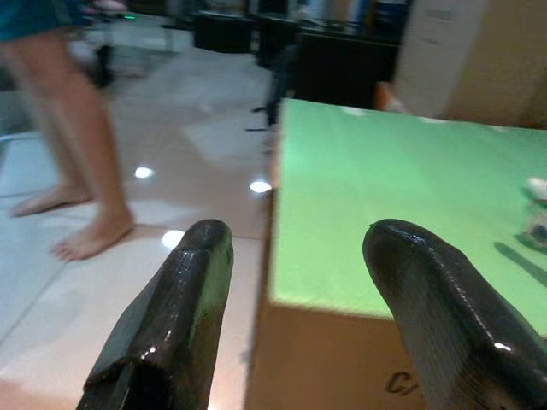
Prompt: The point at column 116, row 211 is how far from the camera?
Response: 950 mm

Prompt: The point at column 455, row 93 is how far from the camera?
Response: 672 mm

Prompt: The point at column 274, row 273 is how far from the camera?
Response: 266 mm

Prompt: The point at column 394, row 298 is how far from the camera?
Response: 90 mm

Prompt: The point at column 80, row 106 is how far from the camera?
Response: 864 mm

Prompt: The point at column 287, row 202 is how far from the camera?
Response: 352 mm

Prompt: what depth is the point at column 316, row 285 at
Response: 259 mm

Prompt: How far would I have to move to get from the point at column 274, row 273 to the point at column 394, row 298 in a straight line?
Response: 181 mm

